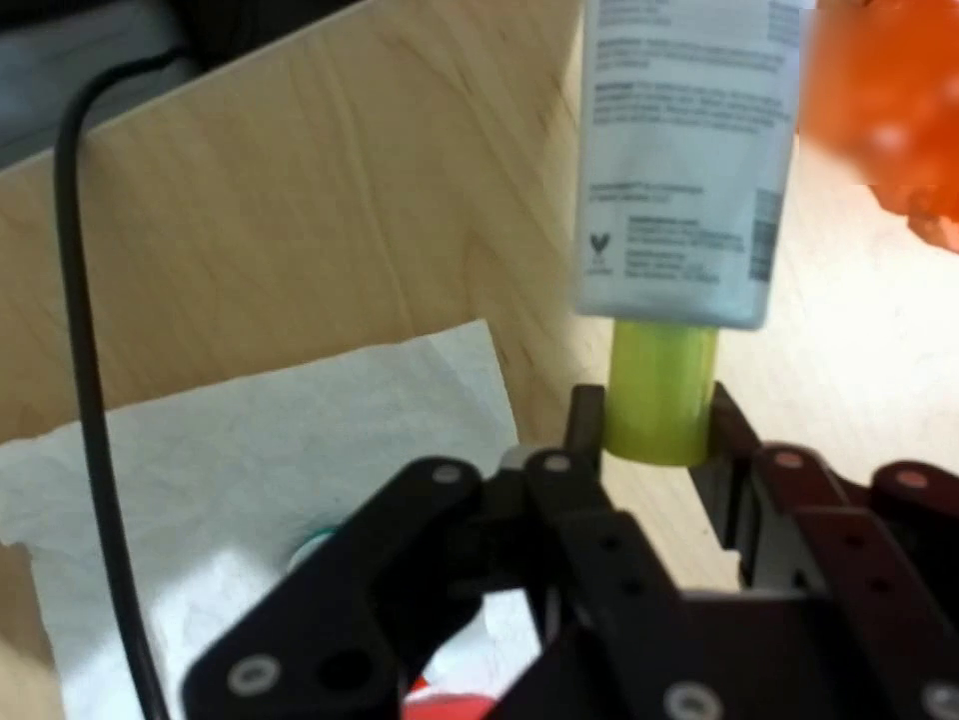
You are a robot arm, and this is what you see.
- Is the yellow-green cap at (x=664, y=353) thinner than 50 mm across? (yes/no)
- Yes.
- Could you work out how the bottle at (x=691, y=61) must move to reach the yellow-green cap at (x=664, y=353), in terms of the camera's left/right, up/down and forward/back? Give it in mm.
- Left: 3 mm, down: 56 mm and forward: 9 mm.
